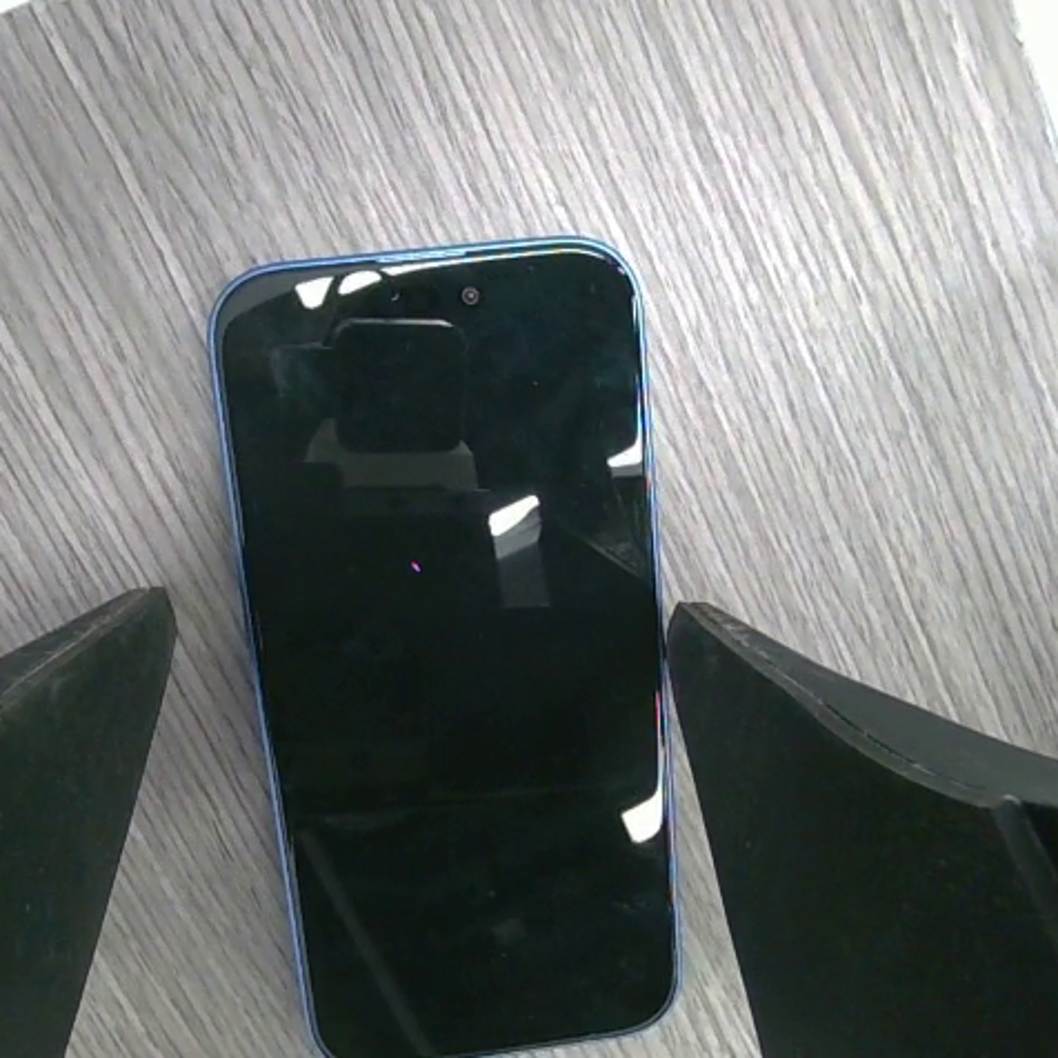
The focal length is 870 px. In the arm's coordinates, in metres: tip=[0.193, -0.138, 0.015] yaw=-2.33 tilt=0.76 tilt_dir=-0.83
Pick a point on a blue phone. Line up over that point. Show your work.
Blue phone: at (447, 636)
Spot straight below the gripper: (414, 620)
Gap right in the picture ≈ 0.006 m
Gap up in the picture ≈ -0.002 m
Picture right, in the arm's axes = (cos(yaw), sin(yaw)) = (cos(-2.33), sin(-2.33)) = (-0.688, -0.725)
Picture up, in the arm's axes = (-sin(yaw), cos(yaw)) = (0.725, -0.688)
Move = gap right * picture right + gap up * picture up = 0.006 * (-0.688, -0.725) + (-0.002) * (0.725, -0.688) = (-0.006, -0.003) m
Goal = tip + move = (0.193, -0.138) + (-0.006, -0.003) = (0.187, -0.141) m
Length of the move = sqrt((-0.006)^2 + (-0.003)^2) = 0.007 m
Lined up before moving (within 0.02 m)? 0.007 < 0.02, so yes
